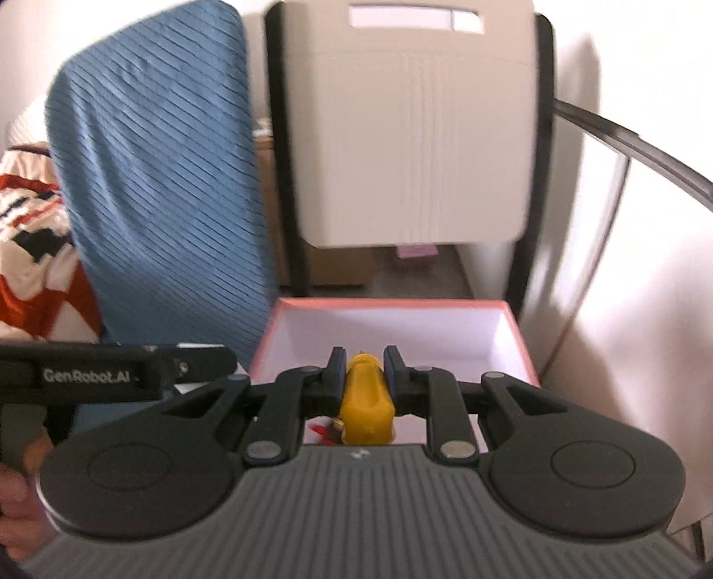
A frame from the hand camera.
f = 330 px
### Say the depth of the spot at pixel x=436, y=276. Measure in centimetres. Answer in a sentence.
The range from the camera to the spot at pixel x=436, y=276 is 119.2 centimetres.

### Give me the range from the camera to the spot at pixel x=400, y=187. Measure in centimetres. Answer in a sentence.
Along the camera's viewing axis, the spot at pixel x=400, y=187 is 35.7 centimetres out.

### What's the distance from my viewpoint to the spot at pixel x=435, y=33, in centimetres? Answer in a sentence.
The spot at pixel x=435, y=33 is at a depth of 26.2 centimetres.

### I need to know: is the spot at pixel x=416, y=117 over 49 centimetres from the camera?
no

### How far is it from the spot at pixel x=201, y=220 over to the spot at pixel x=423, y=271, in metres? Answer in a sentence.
In the real scene, the spot at pixel x=201, y=220 and the spot at pixel x=423, y=271 are separated by 0.951 metres, point to point.

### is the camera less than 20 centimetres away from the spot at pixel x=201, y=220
no

